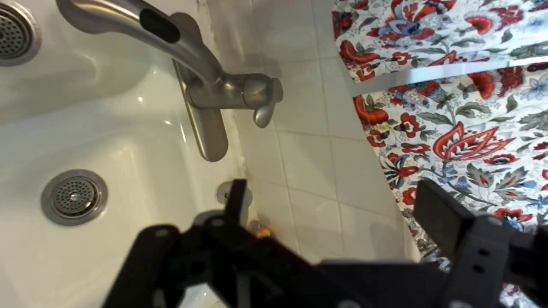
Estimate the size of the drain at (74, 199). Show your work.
Actual size ≈ 11.3 cm
Endpoints: (74, 170), (74, 225)
Apparent size = 225 − 170 = 55 px
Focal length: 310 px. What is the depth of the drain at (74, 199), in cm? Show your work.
Depth = focal length × actual size ÷ apparent size = 310 × 11.3 ÷ 55 = 63.7 cm
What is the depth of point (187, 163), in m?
0.572
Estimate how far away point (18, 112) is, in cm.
52.6
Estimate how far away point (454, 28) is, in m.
0.236
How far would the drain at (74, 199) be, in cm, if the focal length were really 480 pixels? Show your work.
Depth = focal length × actual size ÷ apparent size = 480 × 11.3 ÷ 55 = 98.6 cm
